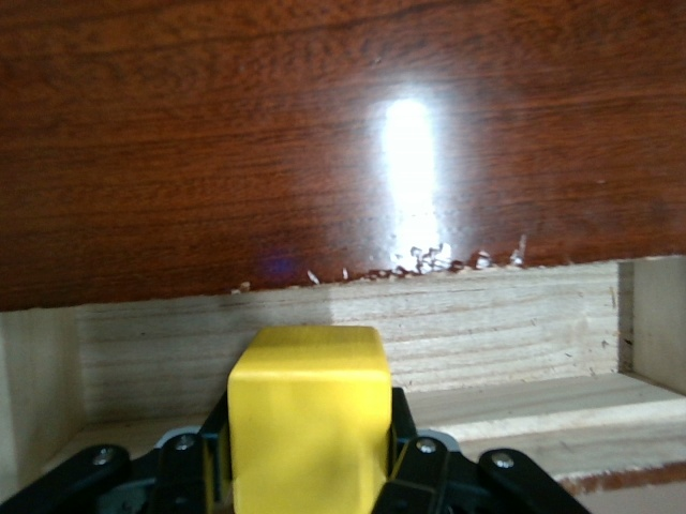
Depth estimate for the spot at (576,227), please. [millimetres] 141
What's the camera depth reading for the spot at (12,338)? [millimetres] 163
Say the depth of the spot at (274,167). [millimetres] 128
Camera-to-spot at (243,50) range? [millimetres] 125
